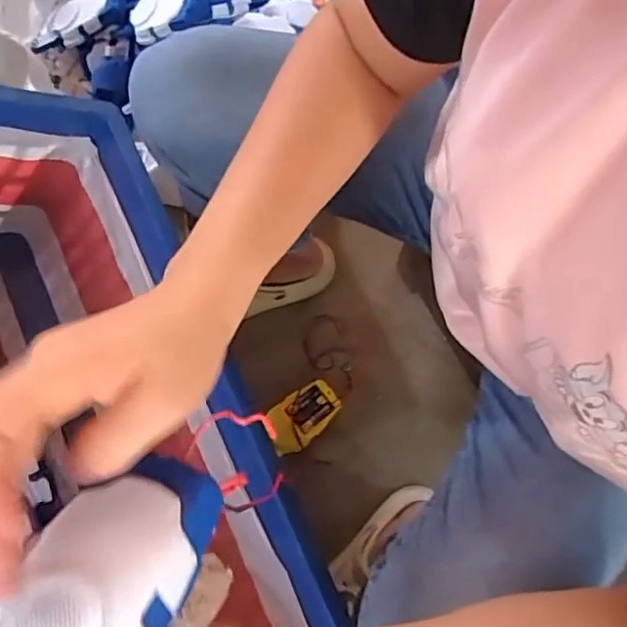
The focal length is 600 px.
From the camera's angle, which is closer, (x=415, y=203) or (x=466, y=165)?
(x=466, y=165)

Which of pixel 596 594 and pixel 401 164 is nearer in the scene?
pixel 596 594

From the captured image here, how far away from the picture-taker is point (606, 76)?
197 millimetres

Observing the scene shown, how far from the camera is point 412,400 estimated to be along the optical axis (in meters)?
0.829

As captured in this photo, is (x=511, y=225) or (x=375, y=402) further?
(x=375, y=402)

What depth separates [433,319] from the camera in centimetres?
85.7

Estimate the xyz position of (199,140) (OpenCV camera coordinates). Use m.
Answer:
(-0.084, -0.127, 0.444)

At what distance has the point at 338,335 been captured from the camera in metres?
0.842

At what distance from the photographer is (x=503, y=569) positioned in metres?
0.363

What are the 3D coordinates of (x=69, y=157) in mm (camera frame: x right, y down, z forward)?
(-251, -161, 623)

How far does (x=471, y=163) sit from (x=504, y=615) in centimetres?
24.1

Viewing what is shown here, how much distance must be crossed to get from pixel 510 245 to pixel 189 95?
0.873ft

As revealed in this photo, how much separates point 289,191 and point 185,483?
0.155m

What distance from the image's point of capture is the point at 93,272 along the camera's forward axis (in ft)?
2.100

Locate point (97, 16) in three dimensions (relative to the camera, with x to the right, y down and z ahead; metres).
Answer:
(-0.285, -0.392, 0.797)

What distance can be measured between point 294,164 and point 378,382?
0.548 metres

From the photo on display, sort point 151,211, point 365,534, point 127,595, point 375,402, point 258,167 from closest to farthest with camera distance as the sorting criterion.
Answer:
point 127,595, point 258,167, point 151,211, point 365,534, point 375,402

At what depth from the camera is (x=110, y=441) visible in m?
0.238

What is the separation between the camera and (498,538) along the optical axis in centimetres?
37.7

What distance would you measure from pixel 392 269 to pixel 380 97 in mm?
506

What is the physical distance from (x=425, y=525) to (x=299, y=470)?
37.9 cm

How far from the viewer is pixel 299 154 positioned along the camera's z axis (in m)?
0.319

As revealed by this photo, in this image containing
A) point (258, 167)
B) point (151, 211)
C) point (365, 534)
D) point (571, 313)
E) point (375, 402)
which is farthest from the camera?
point (375, 402)
